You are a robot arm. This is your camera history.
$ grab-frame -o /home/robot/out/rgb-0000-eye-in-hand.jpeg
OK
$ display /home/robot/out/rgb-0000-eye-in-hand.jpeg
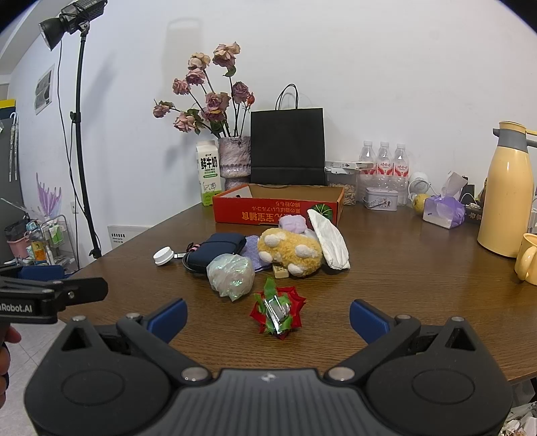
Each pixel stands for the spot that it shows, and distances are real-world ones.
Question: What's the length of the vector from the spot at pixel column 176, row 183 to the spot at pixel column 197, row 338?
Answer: 948 millimetres

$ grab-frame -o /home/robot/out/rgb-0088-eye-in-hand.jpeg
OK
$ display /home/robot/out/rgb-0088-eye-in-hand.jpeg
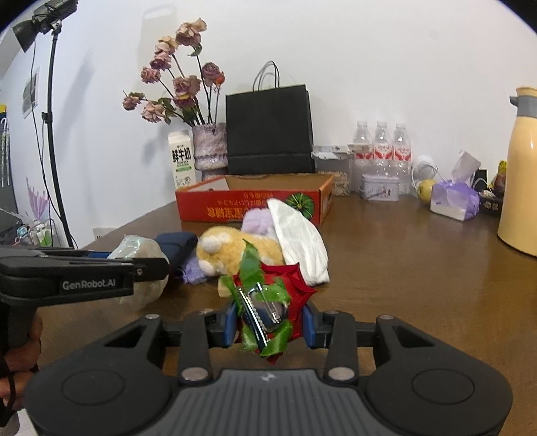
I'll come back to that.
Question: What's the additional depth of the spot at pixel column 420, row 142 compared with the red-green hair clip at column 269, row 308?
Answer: 516 millimetres

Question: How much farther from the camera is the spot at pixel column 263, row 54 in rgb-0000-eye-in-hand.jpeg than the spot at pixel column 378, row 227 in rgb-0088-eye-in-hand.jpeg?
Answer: 322 millimetres

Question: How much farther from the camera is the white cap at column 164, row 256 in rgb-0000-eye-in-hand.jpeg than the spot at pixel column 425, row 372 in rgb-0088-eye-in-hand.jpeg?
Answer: 379 millimetres

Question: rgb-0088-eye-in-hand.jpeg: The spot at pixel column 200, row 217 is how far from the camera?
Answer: 528 millimetres

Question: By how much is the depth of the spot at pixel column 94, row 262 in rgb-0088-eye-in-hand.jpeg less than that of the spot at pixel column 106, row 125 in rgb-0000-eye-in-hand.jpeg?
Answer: 934 millimetres

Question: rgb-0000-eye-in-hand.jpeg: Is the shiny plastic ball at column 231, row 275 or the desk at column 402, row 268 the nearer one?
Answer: the shiny plastic ball

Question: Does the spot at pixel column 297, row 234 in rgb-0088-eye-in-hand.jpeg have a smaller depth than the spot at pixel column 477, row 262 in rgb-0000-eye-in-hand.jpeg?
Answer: yes

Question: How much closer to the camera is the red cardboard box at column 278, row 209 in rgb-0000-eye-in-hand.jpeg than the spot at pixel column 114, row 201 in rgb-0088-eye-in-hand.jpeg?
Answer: 482 millimetres

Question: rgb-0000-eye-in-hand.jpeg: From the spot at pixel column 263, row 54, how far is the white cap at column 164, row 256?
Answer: 833 millimetres

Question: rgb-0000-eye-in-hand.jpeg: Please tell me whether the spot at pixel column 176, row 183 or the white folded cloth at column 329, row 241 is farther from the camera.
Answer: the spot at pixel column 176, row 183

